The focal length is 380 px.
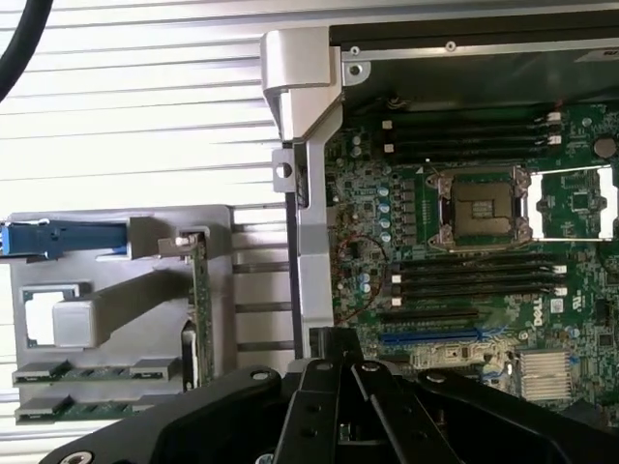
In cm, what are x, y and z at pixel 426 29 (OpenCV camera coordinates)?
(6.0, -10.7, 19.5)

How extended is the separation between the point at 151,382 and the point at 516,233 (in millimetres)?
374

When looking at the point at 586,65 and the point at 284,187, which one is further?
the point at 586,65

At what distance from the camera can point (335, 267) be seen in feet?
1.150

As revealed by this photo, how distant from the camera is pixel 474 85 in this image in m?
0.288

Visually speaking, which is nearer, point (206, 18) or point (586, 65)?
point (586, 65)

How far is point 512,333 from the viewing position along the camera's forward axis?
354 mm

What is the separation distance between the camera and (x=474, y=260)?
1.143 ft

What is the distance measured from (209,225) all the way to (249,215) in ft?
0.148

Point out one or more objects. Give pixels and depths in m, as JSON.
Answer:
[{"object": "gpu", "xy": [201, 289], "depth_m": 0.309}]

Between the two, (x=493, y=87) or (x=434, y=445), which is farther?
(x=493, y=87)

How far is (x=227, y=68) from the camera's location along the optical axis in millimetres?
361

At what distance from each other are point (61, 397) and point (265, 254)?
24.6cm

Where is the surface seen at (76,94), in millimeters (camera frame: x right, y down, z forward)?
(-225, -138, 365)

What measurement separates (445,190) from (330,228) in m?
0.109

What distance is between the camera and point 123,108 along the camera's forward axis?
0.366 m

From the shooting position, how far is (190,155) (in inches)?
14.57

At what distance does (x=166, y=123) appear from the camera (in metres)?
0.368
